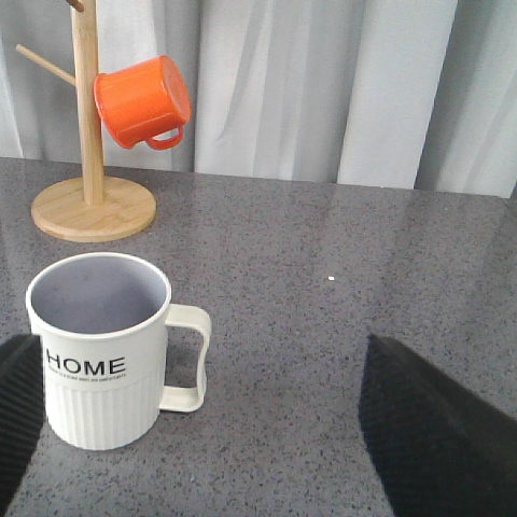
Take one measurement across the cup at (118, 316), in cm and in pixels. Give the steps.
Physical size: about 11.7 cm
Endpoints: (106, 253), (141, 435)
Size in the image = sqrt((141 - 106)^2 + (435 - 253)^2) = 185 px
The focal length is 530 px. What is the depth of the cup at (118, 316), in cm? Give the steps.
Distance from the camera = focal length * physical size / size in the image = 530 * 11.7 / 185 = 33.5 cm
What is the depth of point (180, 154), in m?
0.687
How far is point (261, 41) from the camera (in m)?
0.584
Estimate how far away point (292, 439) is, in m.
0.348
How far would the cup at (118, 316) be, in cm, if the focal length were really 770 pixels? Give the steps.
Distance from the camera = focal length * physical size / size in the image = 770 * 11.7 / 185 = 48.7 cm
